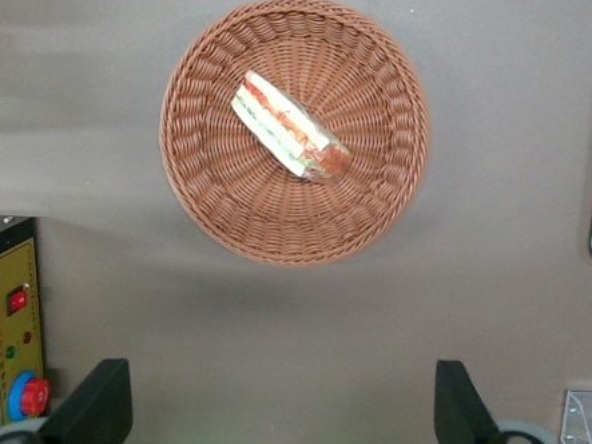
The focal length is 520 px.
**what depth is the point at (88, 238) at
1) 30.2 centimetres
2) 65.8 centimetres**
2

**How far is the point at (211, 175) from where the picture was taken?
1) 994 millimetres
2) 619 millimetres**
2

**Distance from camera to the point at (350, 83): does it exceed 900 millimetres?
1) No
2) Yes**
1

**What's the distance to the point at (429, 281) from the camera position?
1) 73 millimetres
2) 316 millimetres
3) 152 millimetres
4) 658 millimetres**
4

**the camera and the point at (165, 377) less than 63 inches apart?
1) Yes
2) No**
1

